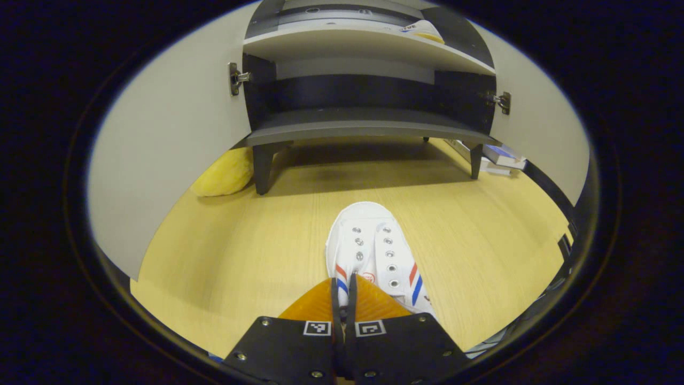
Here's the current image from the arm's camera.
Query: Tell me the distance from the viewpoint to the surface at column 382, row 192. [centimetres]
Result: ~31.0 cm
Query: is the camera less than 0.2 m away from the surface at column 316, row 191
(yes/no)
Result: no
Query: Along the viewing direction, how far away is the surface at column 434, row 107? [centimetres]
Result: ~38.1 cm
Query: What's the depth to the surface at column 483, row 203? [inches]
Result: ~10.6 in
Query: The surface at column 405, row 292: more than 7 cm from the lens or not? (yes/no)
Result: yes
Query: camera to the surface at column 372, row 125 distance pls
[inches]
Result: ~8.7 in
